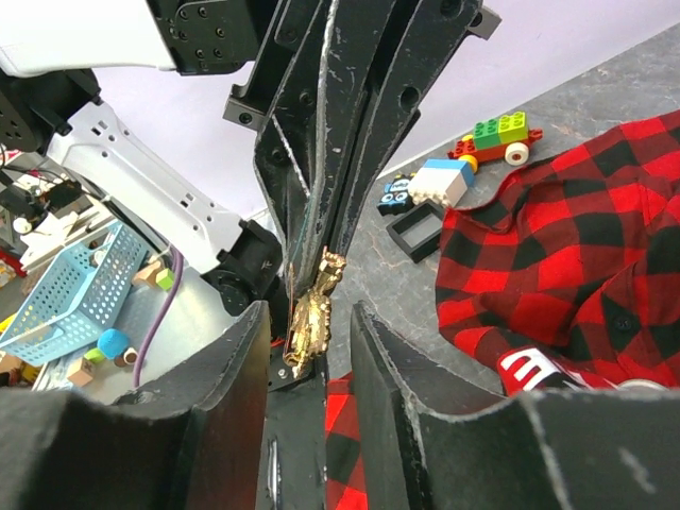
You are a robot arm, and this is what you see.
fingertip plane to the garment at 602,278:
0.15 m
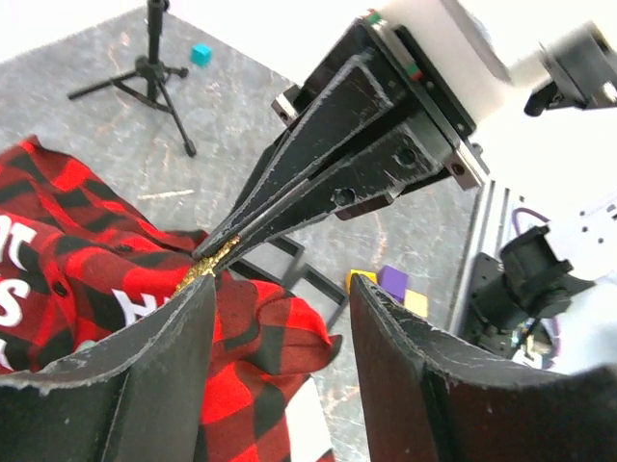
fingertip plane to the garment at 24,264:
0.09 m
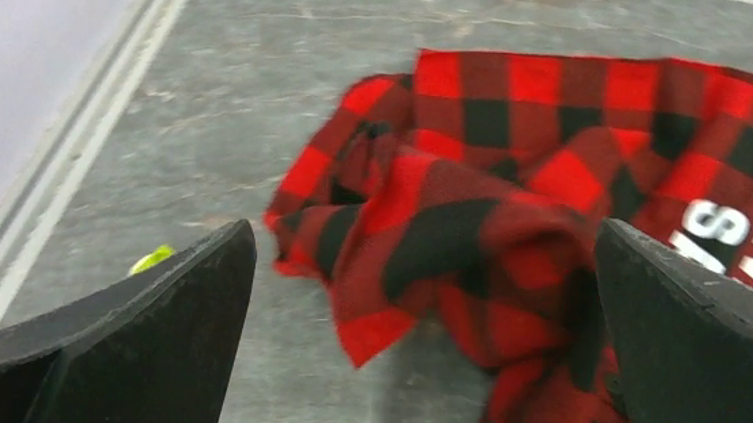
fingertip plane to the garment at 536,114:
0.23 m
